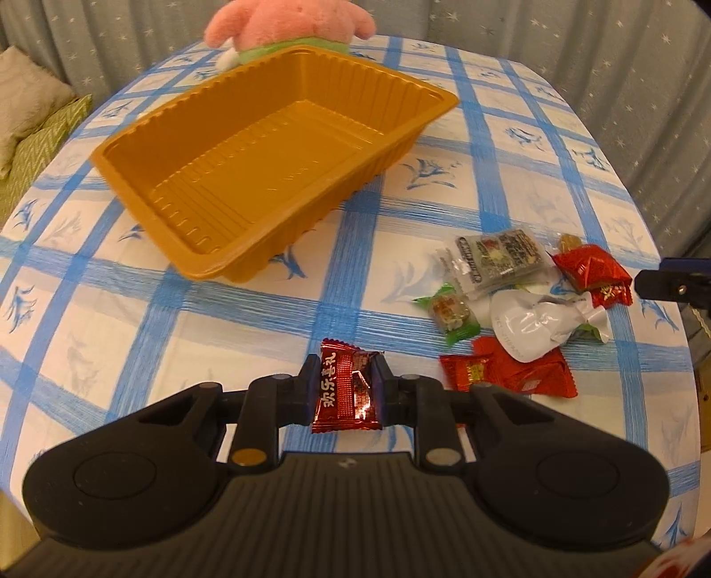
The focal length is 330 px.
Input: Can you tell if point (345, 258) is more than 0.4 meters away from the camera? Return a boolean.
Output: false
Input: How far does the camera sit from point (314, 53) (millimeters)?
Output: That's 313 millimeters.
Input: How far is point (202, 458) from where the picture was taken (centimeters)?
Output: Depth: 5.6 centimeters.
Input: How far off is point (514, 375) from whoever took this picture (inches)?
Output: I'd estimate 6.5 inches.
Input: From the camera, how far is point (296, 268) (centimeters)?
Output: Estimated at 22.9 centimeters.
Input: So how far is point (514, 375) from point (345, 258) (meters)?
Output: Straight line: 0.137 meters.
